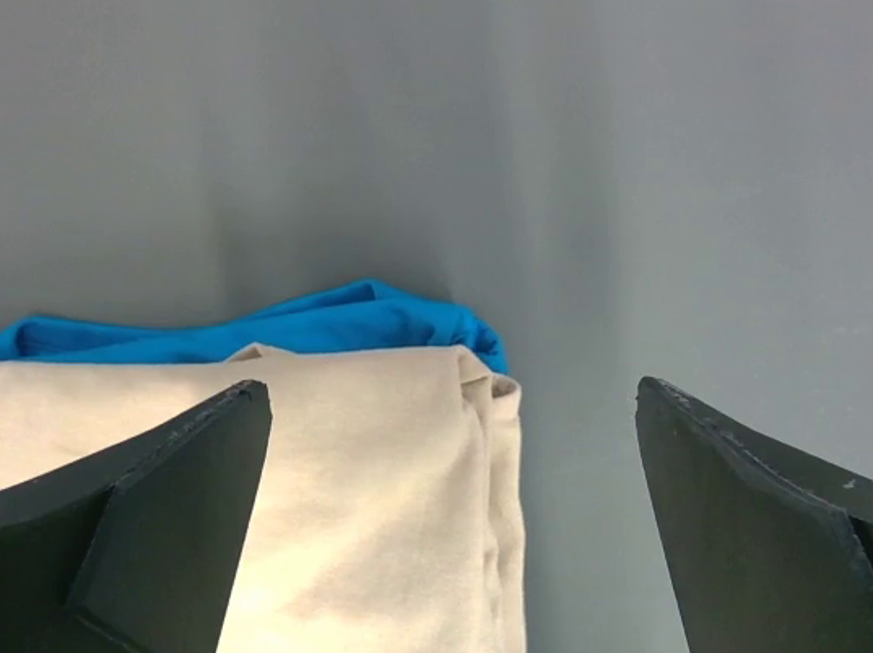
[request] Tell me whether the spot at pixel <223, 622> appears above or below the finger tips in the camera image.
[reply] below
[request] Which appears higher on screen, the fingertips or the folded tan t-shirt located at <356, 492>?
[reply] the fingertips
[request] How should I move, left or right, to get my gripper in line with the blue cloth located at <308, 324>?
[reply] left
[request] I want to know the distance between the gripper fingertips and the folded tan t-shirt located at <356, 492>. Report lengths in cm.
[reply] 7.4 cm
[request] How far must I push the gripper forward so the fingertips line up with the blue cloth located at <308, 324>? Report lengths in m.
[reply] 0.060 m
